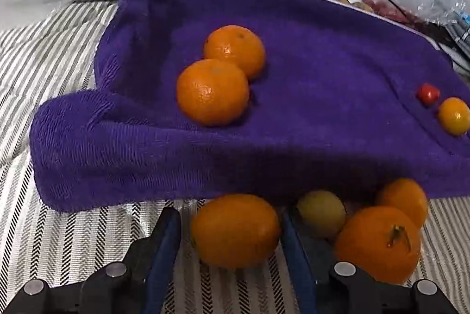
Determine whether the big orange @ (234,229) is wider than 2cm.
yes
Find the real distance, not the image one, between the small red fruit @ (427,93) and the purple towel @ (334,116). Report lengths in centimetres. Just the number.
12.1
How long would a straight line from the yellow-green fruit @ (322,210) to the big orange @ (234,229) be? Report lengths in centimetres. Just the number.
4.5
